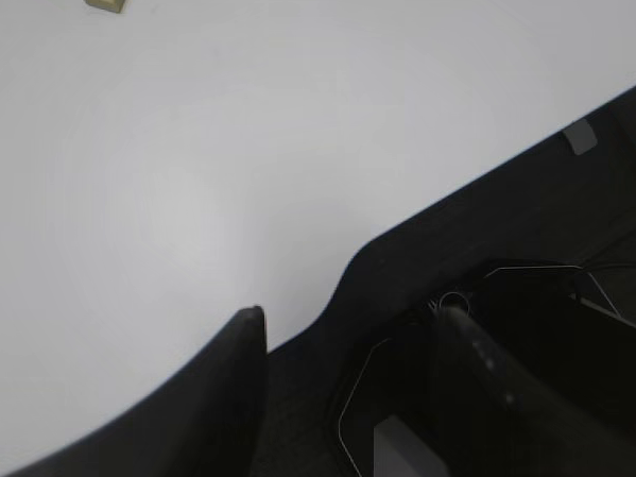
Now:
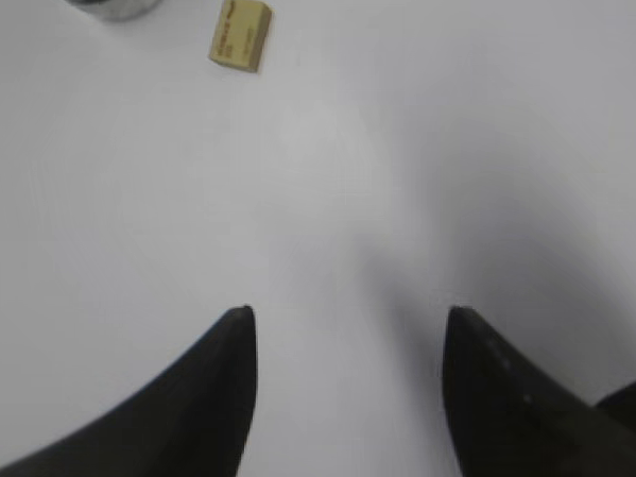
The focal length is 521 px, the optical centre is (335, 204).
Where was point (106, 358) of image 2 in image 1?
out of view
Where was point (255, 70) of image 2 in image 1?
[119, 11]
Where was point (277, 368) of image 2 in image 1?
[124, 226]
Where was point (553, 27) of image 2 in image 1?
out of view
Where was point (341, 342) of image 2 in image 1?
[178, 203]
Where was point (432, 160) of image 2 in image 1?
[251, 75]
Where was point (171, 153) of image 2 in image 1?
[43, 64]
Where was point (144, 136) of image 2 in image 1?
[21, 52]
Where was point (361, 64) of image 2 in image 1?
[201, 10]
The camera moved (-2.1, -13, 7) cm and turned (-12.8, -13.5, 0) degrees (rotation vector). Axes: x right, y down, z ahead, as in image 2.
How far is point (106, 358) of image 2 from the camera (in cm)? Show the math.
Same point in image 1: out of view, so can't triangulate
Estimated depth ~ 25.1 cm
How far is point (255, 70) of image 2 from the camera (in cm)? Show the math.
Same point in image 1: (119, 11)
Lens distortion: small
Corrected for the turn = (119, 11) rotated by (12.8, 13.5, 0) degrees = (237, -116)
Disparity in y = -116 - 70 = -186 px
Pixels from centre = -116 - 204 = -320 px
Depth = (focal length * move down - pixels from centre * move ahead) / disparity = (521 * (-13) - (-320) * 7) / (-186) = (-6773 - (-2240)) / (-186) = -4533 / (-186) = 24.4 cm
